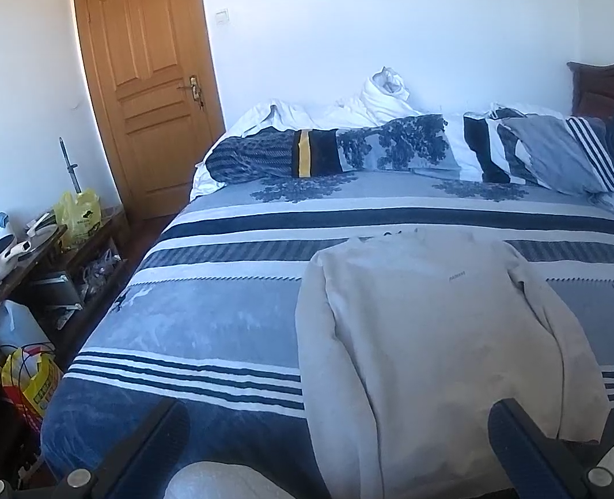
Input: Find how much deeper point [115, 204] is than point [235, 196] in this image. Give it in meters.
Output: 1.29m
Input: Tell me how far into the scene point [113, 280] sits, measured from the camera. Give it in meters.
Output: 1.74m
Input: Distance from point [417, 438] to point [600, 242]? Give it in meters.
Output: 0.76m
Input: Which is further into the scene, point [246, 262] or point [417, 438]?
Output: Point [246, 262]
